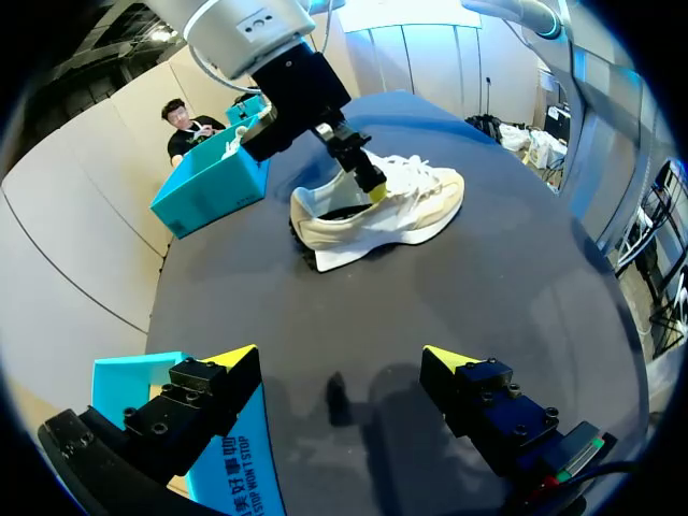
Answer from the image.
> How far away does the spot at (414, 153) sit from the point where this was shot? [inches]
around 18.9 in
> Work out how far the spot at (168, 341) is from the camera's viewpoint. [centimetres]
around 34.4 cm
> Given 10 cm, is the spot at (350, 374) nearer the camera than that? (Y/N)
N
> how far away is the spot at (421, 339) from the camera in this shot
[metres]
around 0.254 m
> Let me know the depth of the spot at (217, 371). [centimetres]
around 6.4 cm
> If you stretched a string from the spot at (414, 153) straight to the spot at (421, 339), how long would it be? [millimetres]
around 428 mm
